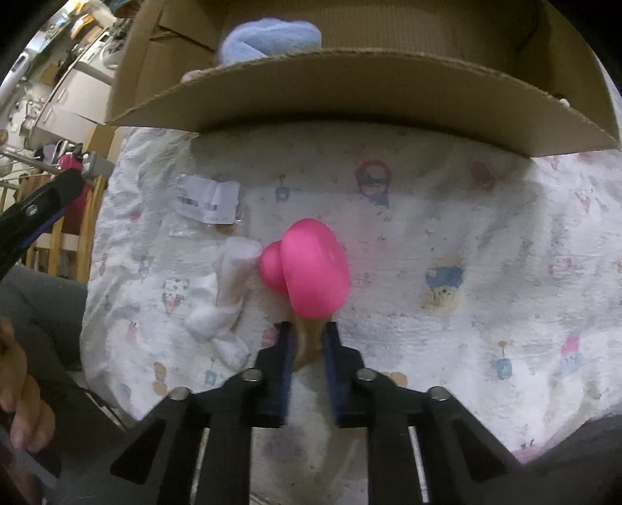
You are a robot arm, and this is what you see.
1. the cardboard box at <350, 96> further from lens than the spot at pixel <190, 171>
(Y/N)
N
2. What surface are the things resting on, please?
A white cloth with printed cartoon figures
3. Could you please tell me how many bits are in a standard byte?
Eight bits
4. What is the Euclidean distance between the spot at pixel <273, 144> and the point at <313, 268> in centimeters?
10.0 cm
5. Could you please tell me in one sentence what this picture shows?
A dark two-fingered gripper is at a rounded bright pink object on a patterned white cloth, with an open cardboard box nearby.
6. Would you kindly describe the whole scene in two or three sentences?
A white cloth printed with small colourful figures is spread out beneath a dark gripper, which is at a rounded pink object. A crumpled white fabric item and a small clear packet with a white label lie beside it, and an open cardboard box holding something light blue is at the top. A person's hand is partly visible on the left, with a cluttered room in the background.
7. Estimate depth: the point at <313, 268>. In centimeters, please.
9.6 cm
